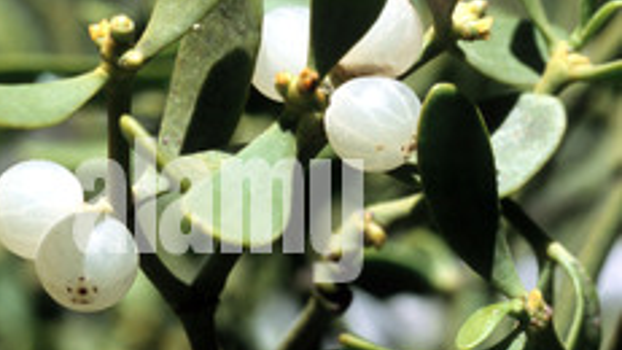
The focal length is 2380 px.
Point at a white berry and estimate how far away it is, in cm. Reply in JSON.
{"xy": [87, 259], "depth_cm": 19.5}
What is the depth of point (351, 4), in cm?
19.1
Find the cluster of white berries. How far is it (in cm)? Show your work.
Pixel: (364, 76)
Endpoints: (275, 9), (416, 135)
Apparent size = √((416 − 275)² + (135 − 9)²) = 189 px
Real size ≈ 1.6 cm
Distance from the camera = focal length × real size / apparent size = 2380 × 1.6 / 189 = 20.1 cm
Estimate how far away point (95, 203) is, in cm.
19.9
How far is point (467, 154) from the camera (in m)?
0.193
